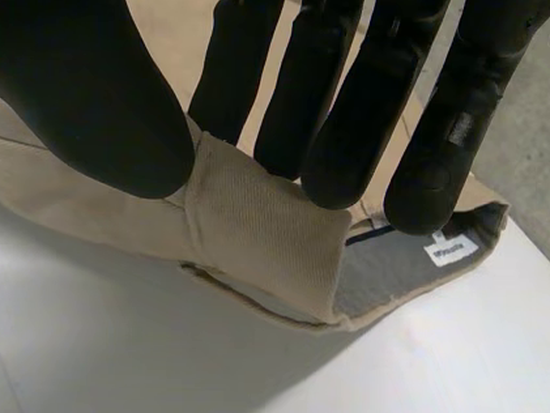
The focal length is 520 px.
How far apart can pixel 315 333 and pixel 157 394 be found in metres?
0.081

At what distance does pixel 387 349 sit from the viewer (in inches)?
10.16

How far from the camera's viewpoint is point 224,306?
211 millimetres

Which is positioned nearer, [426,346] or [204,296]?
[204,296]

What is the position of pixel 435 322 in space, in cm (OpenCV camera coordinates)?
(9.5, 6.9, 30.6)

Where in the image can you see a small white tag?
(448,254)

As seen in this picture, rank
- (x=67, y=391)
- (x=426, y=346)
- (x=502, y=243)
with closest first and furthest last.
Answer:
(x=67, y=391), (x=426, y=346), (x=502, y=243)

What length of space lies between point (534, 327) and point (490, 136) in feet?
0.844

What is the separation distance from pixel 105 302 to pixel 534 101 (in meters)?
0.521

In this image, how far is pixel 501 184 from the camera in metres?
0.578

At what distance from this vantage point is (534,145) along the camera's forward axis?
0.554m

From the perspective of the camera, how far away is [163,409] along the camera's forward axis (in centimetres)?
16.5

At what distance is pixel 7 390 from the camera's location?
0.141 meters

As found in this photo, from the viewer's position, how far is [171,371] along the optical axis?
0.578 ft

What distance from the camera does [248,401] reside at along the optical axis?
18.7 centimetres

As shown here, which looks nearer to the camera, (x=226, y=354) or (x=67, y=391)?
(x=67, y=391)

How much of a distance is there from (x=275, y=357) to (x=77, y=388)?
0.082 meters

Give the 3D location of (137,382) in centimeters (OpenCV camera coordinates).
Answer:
(-4.5, 5.8, 16.6)
